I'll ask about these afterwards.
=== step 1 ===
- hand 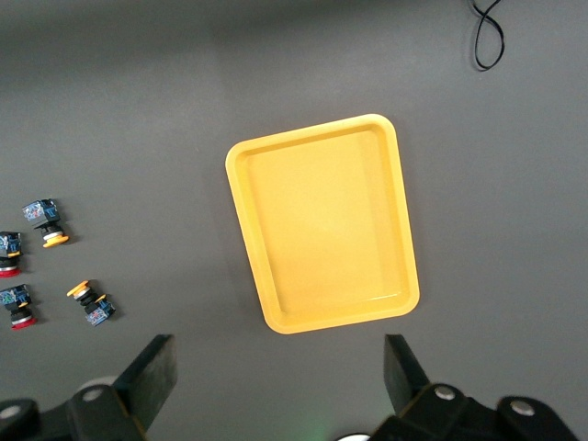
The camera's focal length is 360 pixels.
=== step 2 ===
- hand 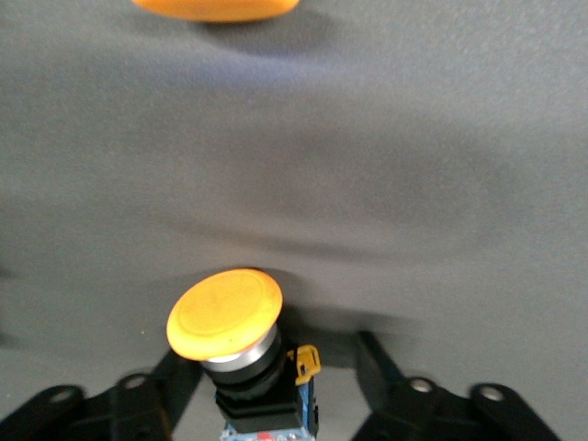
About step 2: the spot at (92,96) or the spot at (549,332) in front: The spot at (92,96)
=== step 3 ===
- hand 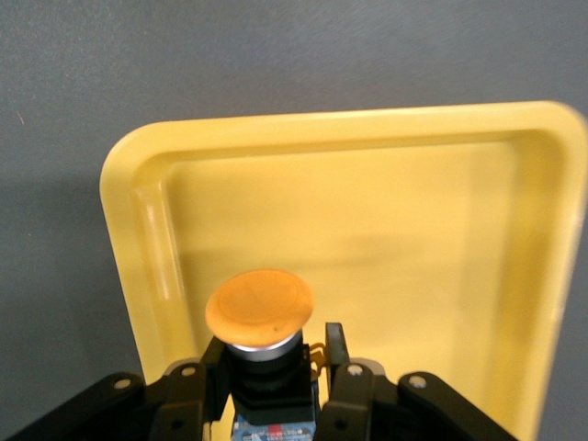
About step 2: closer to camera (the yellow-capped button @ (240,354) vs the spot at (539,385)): The yellow-capped button @ (240,354)
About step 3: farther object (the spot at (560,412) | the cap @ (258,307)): The spot at (560,412)
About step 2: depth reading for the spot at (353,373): 160 millimetres
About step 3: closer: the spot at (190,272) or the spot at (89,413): The spot at (89,413)
